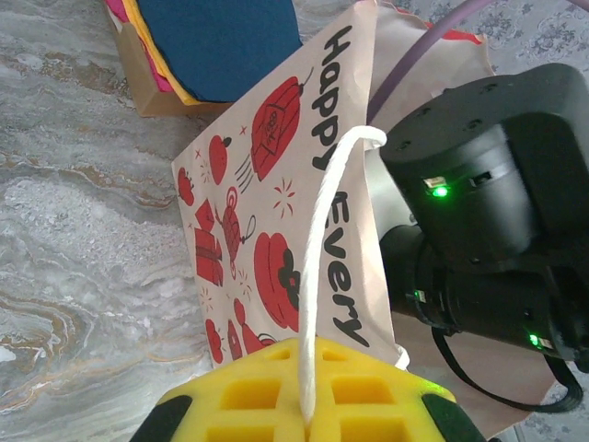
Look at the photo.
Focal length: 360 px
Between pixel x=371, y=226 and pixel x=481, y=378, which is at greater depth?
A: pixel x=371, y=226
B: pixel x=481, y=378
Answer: B
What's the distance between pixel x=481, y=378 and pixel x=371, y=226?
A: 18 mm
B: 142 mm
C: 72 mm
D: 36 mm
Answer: B
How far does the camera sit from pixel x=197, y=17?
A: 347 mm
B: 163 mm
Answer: A
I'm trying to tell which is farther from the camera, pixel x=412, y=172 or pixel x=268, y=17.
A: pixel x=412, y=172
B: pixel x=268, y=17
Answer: B
